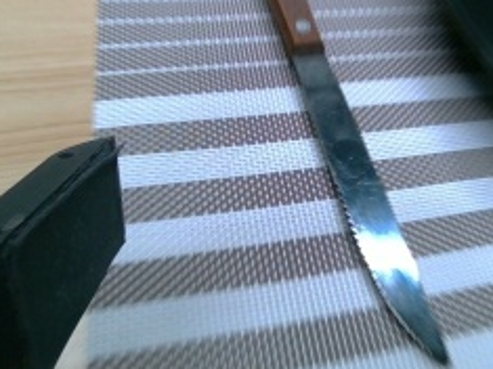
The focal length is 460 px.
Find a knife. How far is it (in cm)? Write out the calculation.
Pixel: (328, 112)
Opposite edges: (318, 138), (355, 123)
Size in the image = √((355 - 318)² + (138 - 123)²) = 40 px
Actual size ≈ 1.4 cm
Depth = focal length × actual size / size in the image = 460 × 1.4 / 40 = 16.1 cm
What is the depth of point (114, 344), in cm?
11.2
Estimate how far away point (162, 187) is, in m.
0.138
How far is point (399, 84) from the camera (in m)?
0.173
